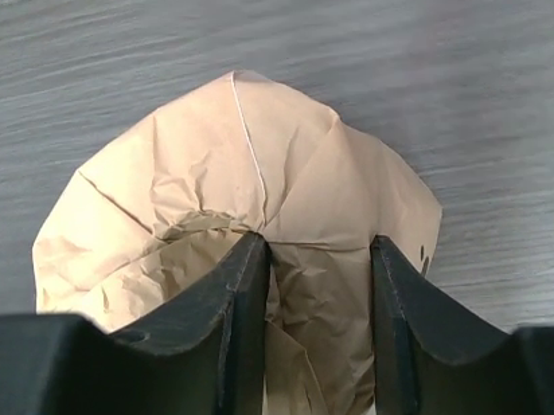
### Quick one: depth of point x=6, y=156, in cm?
34.4 centimetres.

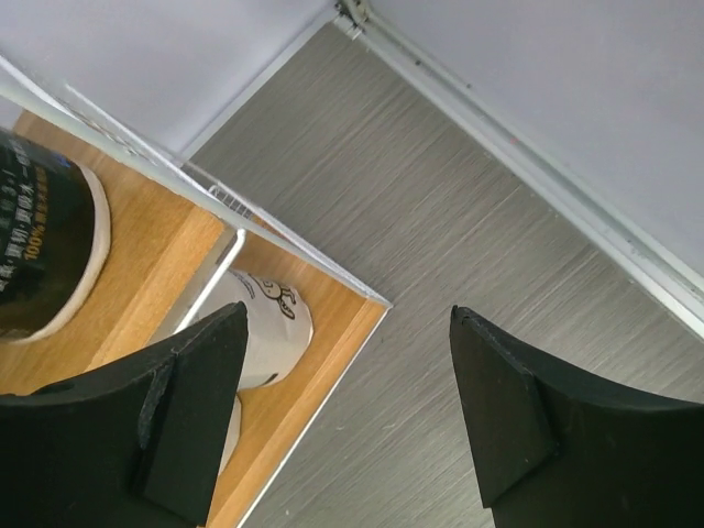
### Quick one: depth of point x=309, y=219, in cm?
47.1 centimetres.

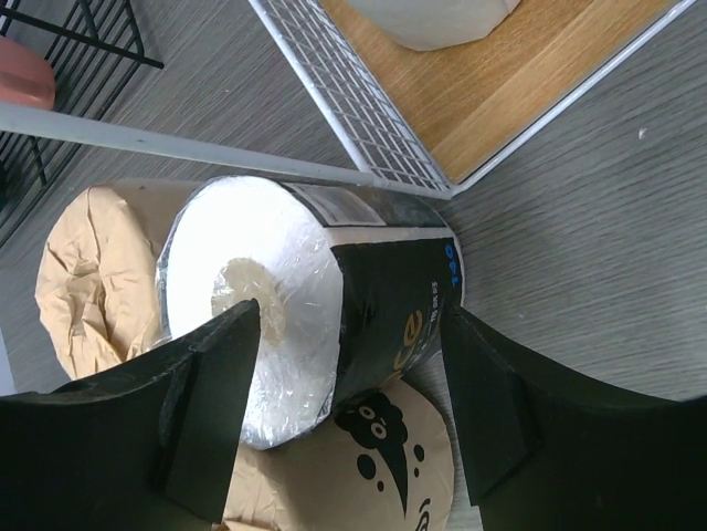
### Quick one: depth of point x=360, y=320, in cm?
13.7 centimetres.

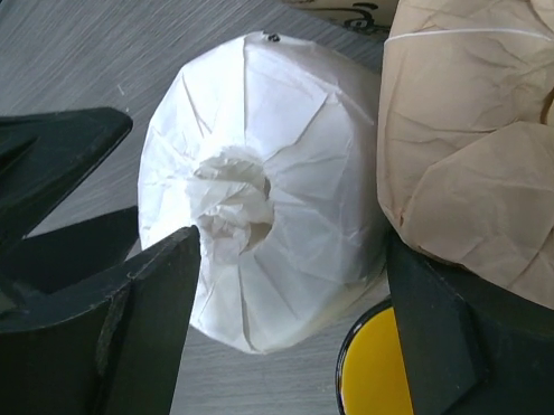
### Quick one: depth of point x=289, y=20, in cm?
25.0 centimetres.

